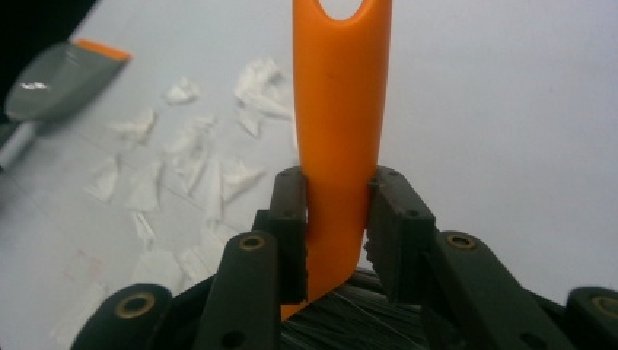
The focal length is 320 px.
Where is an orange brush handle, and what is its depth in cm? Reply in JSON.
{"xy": [340, 47], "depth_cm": 7.7}
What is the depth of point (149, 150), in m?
0.318
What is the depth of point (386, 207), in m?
0.083
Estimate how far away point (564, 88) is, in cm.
18.1
